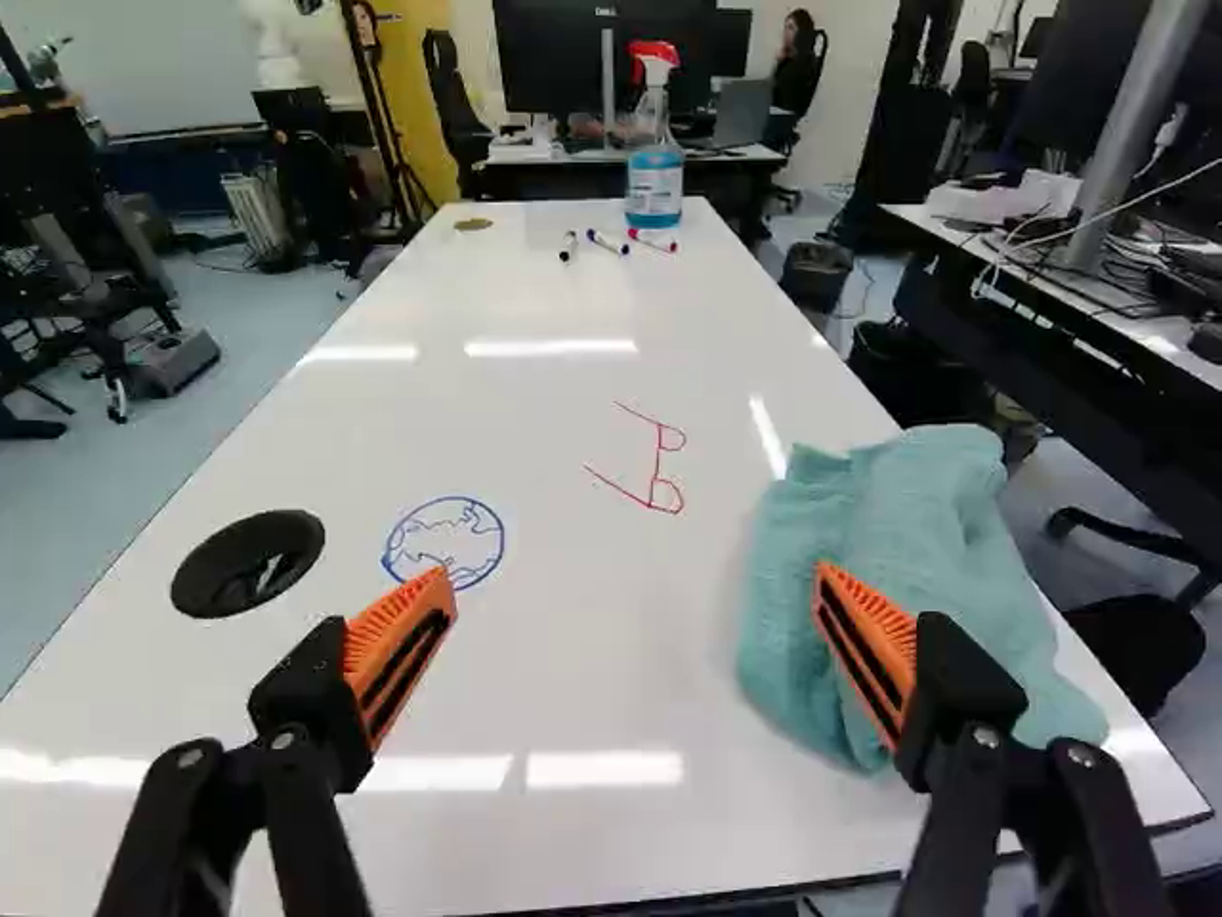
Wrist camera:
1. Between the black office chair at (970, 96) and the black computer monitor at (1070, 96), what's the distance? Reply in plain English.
The 3D distance between the black office chair at (970, 96) and the black computer monitor at (1070, 96) comes to 415.5 cm.
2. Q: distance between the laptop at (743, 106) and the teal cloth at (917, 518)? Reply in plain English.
A straight line from the laptop at (743, 106) to the teal cloth at (917, 518) would be 219.0 cm long.
